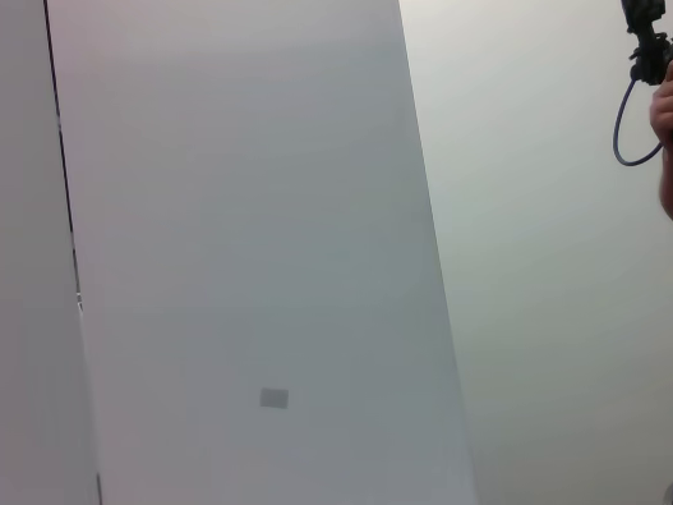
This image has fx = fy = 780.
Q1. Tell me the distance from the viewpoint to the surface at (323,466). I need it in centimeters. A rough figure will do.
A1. Depth: 82 cm.

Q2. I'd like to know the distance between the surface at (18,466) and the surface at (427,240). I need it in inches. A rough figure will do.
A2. Around 18 in, point to point.

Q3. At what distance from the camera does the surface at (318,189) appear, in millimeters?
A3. It's about 857 mm away.

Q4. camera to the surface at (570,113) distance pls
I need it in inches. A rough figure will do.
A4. It's roughly 69 in from the lens.

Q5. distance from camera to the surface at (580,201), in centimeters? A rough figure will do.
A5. About 175 cm.

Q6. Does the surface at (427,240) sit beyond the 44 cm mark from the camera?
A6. Yes.

